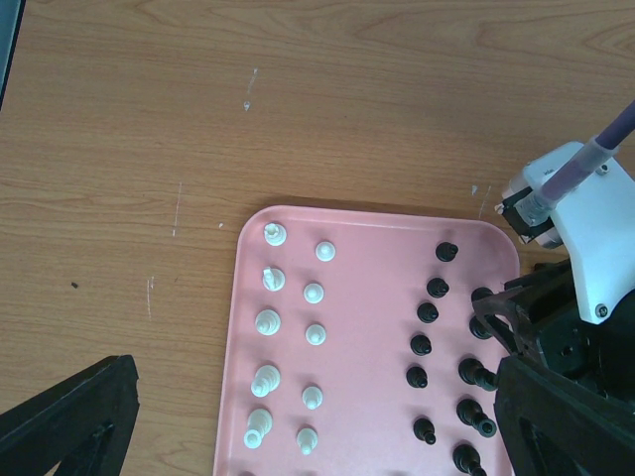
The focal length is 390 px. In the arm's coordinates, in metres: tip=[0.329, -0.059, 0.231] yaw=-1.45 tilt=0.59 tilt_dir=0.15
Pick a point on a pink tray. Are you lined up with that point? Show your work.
Pink tray: pixel (384, 263)
Going straight down, the gripper lands at: (322, 324)
Error right in the image ≈ 0.050 m
Error up in the image ≈ 0.048 m
Image right, in the arm's axes = (cos(yaw), sin(yaw)) = (cos(-1.45), sin(-1.45)) = (0.121, -0.993)
Image up, in the arm's axes = (-sin(yaw), cos(yaw)) = (0.993, 0.121)
Move = error right × image right + error up × image up = 0.050 × (0.121, -0.993) + 0.048 × (0.993, 0.121) = (0.054, -0.044) m
Goal = tip + move = (0.329, -0.059) + (0.054, -0.044) = (0.383, -0.103) m
Length of the move = √(0.054² + (-0.044)²) = 0.070 m
Lined up (within 0.02 m)? 0.070 ≥ 0.02, so no
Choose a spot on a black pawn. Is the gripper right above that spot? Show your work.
Black pawn: pixel (470, 414)
Going straight down, the gripper lands at: (322, 324)
Error right in the image ≈ 0.110 m
Error up in the image ≈ -0.066 m
Image right, in the arm's axes = (cos(yaw), sin(yaw)) = (cos(-1.45), sin(-1.45)) = (0.121, -0.993)
Image up, in the arm's axes = (-sin(yaw), cos(yaw)) = (0.993, 0.121)
Move = error right × image right + error up × image up = 0.110 × (0.121, -0.993) + (-0.066) × (0.993, 0.121) = (-0.052, -0.117) m
Goal = tip + move = (0.329, -0.059) + (-0.052, -0.117) = (0.277, -0.176) m
Length of the move = √((-0.052)² + (-0.117)²) = 0.128 m
Lined up (within 0.02 m)? 0.128 ≥ 0.02, so no
